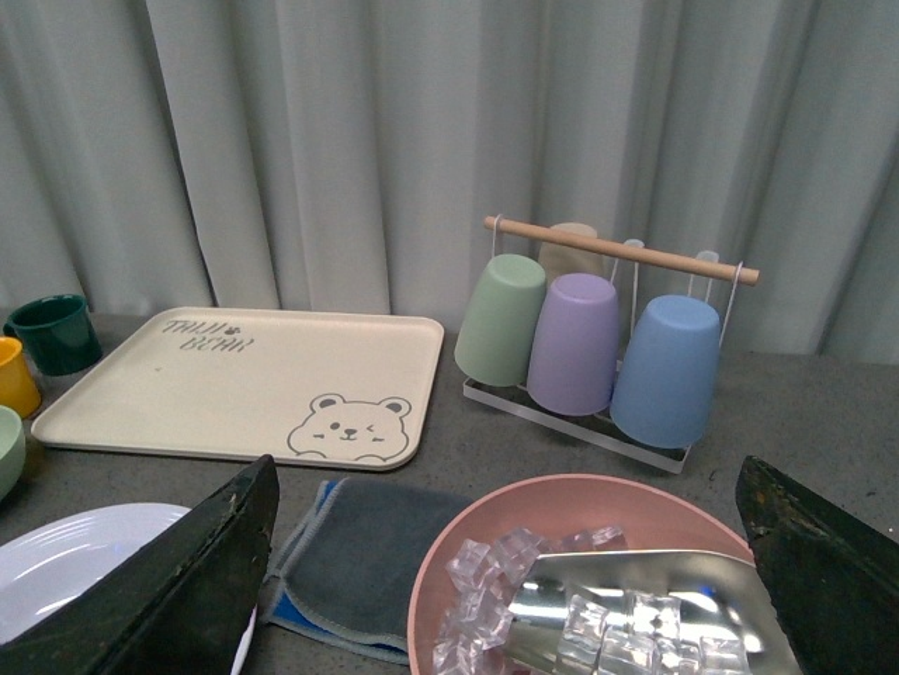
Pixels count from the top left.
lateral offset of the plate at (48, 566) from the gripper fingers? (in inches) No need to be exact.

It comes to 12 inches to the left.

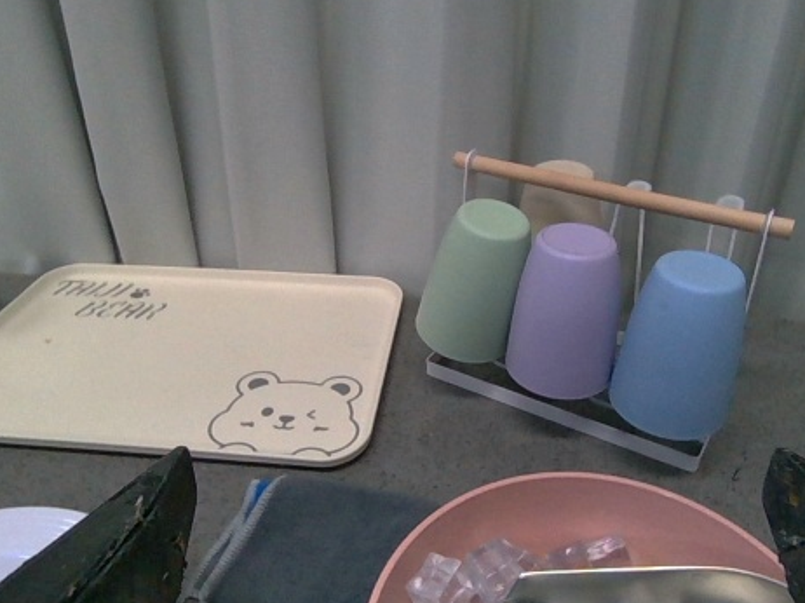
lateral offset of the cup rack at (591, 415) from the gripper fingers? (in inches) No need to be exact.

It comes to 5 inches to the right.

